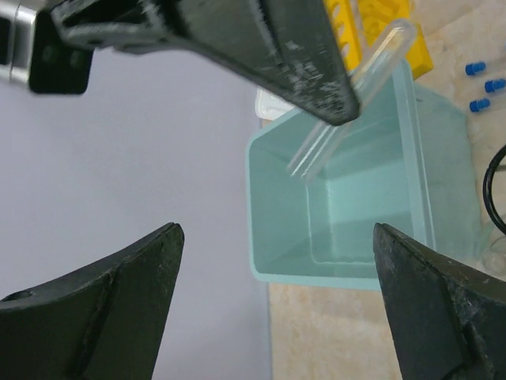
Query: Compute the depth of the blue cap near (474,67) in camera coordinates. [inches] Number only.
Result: 14.7
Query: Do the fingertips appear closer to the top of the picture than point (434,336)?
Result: yes
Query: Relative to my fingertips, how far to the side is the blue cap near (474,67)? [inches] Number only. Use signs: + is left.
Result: -8.6
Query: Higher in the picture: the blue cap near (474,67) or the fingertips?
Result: the blue cap near (474,67)
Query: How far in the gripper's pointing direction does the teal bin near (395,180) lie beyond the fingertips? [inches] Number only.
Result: 9.0
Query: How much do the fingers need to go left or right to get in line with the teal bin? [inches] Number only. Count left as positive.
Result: -6.4
